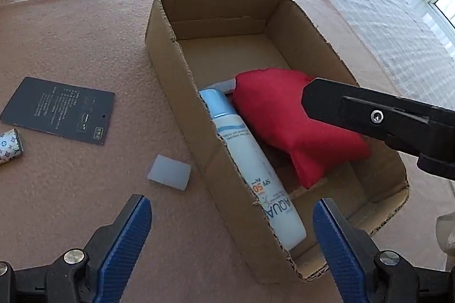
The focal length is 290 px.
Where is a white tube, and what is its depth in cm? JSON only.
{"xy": [260, 176], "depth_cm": 20.8}
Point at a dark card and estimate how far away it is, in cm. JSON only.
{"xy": [52, 107], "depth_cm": 20.6}
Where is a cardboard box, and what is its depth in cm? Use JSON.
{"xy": [203, 37], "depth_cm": 30.7}
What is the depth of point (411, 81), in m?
0.504
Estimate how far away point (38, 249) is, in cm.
15.0
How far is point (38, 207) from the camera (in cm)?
16.5
